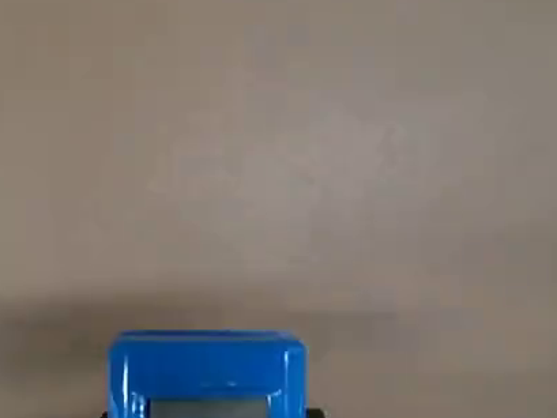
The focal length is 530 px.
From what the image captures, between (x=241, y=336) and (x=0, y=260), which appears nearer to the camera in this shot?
(x=241, y=336)

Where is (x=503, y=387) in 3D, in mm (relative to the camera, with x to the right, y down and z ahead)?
(88, 70, 208)

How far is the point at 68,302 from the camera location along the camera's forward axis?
198 millimetres

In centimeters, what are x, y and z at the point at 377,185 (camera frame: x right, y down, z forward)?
(3.9, -0.9, 21.0)

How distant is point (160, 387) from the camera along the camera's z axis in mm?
125

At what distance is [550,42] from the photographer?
8.73 inches

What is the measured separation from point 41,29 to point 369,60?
0.130m

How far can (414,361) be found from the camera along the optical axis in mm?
204

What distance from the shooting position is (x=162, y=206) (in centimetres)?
20.4

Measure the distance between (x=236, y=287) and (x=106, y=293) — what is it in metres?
0.050

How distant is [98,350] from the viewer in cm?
19.8

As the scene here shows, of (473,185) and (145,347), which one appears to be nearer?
(145,347)

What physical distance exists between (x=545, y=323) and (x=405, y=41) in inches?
4.92

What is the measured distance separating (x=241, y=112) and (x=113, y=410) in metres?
0.125

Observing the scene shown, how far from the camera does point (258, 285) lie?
0.203 m

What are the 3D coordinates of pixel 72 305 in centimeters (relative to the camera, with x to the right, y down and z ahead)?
(-8.0, 3.8, 19.9)

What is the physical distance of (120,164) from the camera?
0.204m

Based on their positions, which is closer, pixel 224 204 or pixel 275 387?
pixel 275 387

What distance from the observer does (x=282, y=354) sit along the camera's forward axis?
0.428 feet

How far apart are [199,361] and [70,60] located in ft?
0.454

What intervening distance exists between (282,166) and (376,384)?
0.092m
